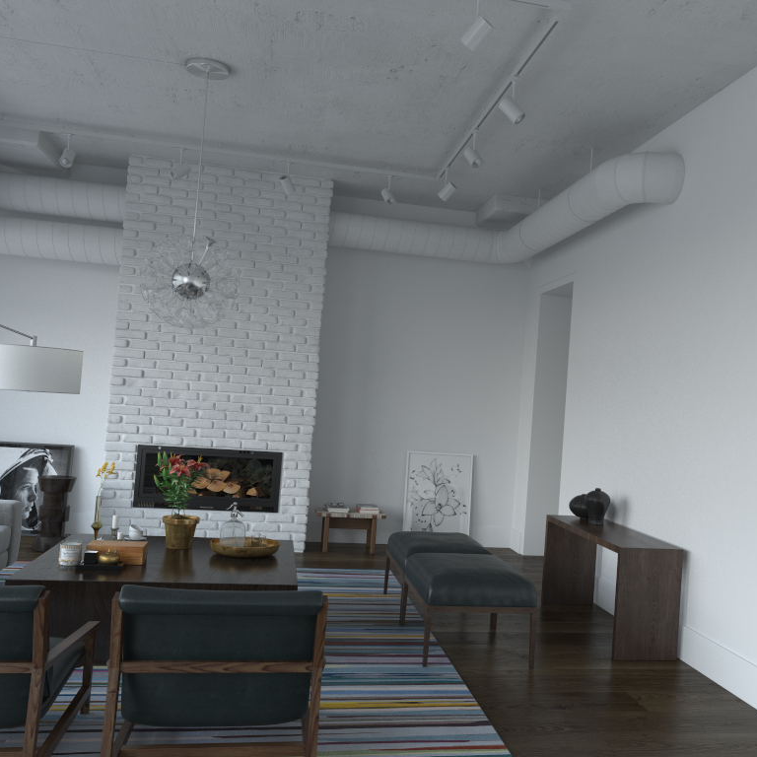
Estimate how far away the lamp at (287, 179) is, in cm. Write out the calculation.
Endpoints: (287, 162), (294, 193)
True span ≈ 25.0 cm
Span in pixels = √((294 - 287)² + (193 - 162)²) = 32 px
Focal length ≈ 870 px
Depth = focal length · true span / span in pixels = 870 · 25.0 / 32 = 679.7 cm
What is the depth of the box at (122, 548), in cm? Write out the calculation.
Endpoints: (85, 548), (147, 550)
True span ≈ 32.3 cm
Span in pixels = √((147 - 85)² + (550 - 548)²) = 62 px
Depth = focal length · true span / span in pixels = 870 · 32.3 / 62 = 453.2 cm
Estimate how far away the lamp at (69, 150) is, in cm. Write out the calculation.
Endpoints: (71, 137), (59, 164)
True span ≈ 21.9 cm
Span in pixels = √((71 - 59)² + (164 - 137)²) = 30 px
Depth = focal length · true span / span in pixels = 870 · 21.9 / 30 = 635.1 cm
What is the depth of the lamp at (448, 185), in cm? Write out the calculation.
Endpoints: (449, 168), (440, 199)
True span ≈ 24.3 cm
Span in pixels = √((449 - 440)² + (199 - 168)²) = 32 px
Depth = focal length · true span / span in pixels = 870 · 24.3 / 32 = 660.7 cm
